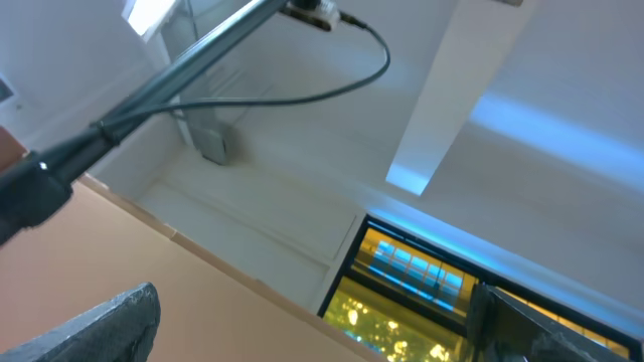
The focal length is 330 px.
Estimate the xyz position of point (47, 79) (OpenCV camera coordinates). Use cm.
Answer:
(-188.5, -69.8, 224.8)

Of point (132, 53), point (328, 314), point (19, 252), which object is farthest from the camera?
point (132, 53)

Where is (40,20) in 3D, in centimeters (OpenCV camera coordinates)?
(-178.2, -102.4, 207.5)

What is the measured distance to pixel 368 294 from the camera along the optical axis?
2.622m

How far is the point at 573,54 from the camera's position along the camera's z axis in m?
1.622

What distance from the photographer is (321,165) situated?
2.729 meters

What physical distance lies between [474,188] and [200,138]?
2.324 metres

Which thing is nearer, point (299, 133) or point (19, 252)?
point (19, 252)

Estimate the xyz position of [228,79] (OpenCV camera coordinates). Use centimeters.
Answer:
(-80.5, -90.0, 292.4)

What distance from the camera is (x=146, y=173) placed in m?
2.835

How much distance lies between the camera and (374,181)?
103.69 inches

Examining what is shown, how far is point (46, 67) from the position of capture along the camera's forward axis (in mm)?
2212

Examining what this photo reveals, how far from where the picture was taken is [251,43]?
8.770 ft

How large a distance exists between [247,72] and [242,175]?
0.930 meters

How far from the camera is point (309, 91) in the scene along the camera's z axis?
271.2 cm

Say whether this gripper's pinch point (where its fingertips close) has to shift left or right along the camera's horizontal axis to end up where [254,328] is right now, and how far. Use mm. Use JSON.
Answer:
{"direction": "left", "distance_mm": 173}

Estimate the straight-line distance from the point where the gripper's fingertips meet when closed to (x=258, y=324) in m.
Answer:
0.879

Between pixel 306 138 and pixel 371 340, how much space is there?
5.527 ft

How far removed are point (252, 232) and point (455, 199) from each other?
1652 mm

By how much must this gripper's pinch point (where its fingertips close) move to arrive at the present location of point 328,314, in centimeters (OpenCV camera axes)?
(7.7, 100.0, 241.4)

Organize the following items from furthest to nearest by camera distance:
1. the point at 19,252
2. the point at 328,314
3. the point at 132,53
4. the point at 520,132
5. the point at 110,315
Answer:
1. the point at 132,53
2. the point at 328,314
3. the point at 520,132
4. the point at 19,252
5. the point at 110,315

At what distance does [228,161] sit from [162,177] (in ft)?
1.964

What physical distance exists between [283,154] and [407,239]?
1300 mm

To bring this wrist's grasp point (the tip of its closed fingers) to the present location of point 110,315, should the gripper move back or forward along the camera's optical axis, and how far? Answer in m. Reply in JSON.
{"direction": "back", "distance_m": 0.022}

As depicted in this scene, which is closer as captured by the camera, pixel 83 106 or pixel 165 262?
pixel 165 262

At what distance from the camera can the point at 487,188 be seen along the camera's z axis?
7.939 feet

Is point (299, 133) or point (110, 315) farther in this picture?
point (299, 133)
